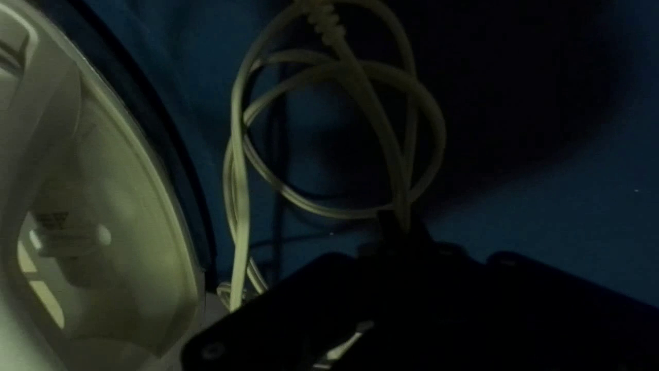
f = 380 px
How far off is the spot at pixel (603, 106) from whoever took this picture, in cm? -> 23.1 centimeters
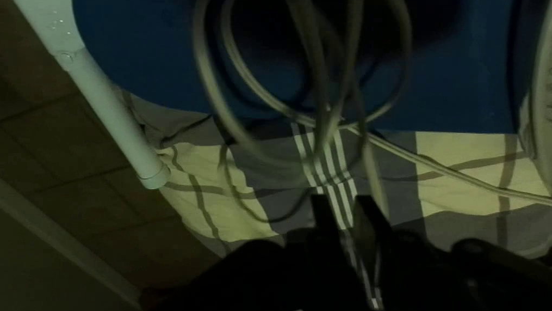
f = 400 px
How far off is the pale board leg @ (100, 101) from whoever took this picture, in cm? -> 34.7 centimeters
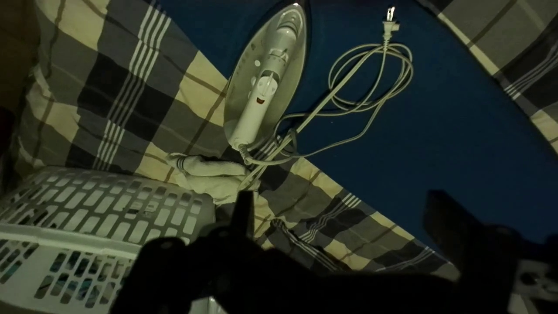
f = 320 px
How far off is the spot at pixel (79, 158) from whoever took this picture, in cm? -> 78.9 centimeters
